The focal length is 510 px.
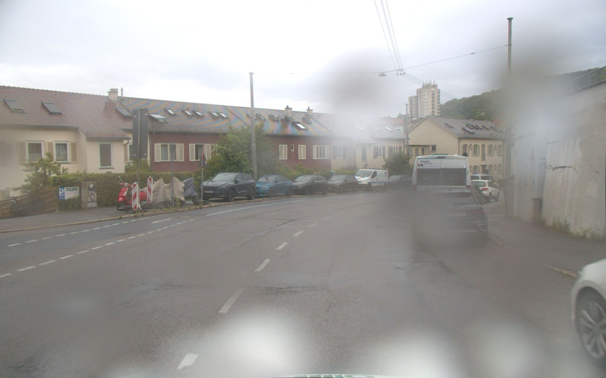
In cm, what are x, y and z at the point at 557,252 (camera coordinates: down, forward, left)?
(139, 1124, -550)

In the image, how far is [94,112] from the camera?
1571 inches

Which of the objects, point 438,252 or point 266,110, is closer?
point 438,252

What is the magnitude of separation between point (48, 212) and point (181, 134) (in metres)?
22.7

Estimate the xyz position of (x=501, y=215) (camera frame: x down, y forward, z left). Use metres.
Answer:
(1.31, 23.86, -9.07)

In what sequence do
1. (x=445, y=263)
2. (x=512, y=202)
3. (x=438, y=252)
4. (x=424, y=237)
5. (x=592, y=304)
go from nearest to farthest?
1. (x=592, y=304)
2. (x=445, y=263)
3. (x=438, y=252)
4. (x=424, y=237)
5. (x=512, y=202)

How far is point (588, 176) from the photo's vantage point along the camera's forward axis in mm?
13729

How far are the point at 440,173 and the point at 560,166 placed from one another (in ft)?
12.4

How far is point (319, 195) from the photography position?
39.5 m

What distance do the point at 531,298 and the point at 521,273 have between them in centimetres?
221

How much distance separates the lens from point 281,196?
3483 cm

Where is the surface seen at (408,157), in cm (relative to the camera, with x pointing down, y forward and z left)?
(-311, 5916, -1164)

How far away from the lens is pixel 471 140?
7147 centimetres

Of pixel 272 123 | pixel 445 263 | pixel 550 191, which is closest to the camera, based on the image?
pixel 445 263

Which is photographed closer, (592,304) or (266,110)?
(592,304)

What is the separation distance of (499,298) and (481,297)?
9.4 inches

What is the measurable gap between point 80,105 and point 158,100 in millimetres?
8253

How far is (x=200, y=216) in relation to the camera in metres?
20.7

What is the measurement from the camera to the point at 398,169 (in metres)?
59.7

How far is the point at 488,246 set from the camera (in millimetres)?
12922

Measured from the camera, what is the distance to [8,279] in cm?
776

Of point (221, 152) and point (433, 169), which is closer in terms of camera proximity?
point (433, 169)

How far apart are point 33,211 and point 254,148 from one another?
1738 centimetres
